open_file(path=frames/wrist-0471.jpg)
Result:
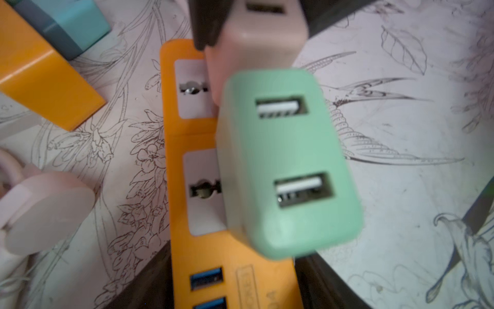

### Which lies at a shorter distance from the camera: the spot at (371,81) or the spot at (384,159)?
I'd say the spot at (384,159).

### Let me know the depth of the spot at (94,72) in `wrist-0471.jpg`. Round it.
Roughly 14 cm.

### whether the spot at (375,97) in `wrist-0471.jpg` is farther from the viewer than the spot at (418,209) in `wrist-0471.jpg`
yes

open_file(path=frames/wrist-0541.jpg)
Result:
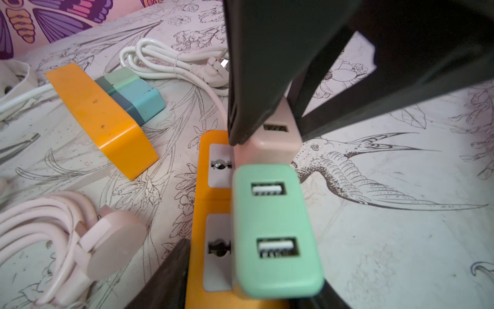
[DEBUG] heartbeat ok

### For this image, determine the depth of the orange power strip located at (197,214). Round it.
I'd say 9 cm.

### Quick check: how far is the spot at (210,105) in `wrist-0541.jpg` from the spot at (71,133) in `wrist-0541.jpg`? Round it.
The distance is about 16 cm.

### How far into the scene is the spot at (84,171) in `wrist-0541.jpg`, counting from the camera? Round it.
Approximately 16 cm.

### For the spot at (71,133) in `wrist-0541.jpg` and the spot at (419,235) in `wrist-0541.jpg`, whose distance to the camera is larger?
Looks like the spot at (71,133) in `wrist-0541.jpg`.

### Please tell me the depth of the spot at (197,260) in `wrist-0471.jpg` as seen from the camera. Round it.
Roughly 6 cm.

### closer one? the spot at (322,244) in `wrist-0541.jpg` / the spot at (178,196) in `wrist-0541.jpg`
The spot at (322,244) in `wrist-0541.jpg` is nearer.

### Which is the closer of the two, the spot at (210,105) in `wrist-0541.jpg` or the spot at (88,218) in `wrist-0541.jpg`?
The spot at (88,218) in `wrist-0541.jpg` is the nearer one.

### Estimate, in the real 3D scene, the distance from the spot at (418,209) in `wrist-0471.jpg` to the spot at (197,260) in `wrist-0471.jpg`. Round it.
I get 15 cm.

